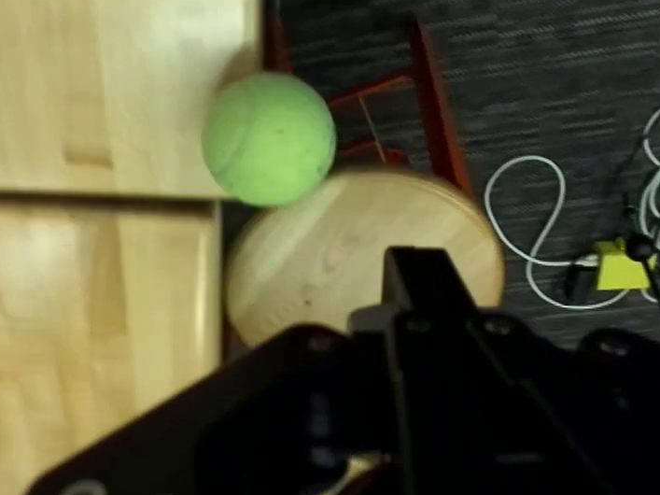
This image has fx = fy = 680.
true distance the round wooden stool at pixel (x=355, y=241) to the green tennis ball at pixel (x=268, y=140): 398 millimeters
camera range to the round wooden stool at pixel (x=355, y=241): 733 millimeters
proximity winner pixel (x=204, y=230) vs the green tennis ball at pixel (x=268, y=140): the green tennis ball at pixel (x=268, y=140)
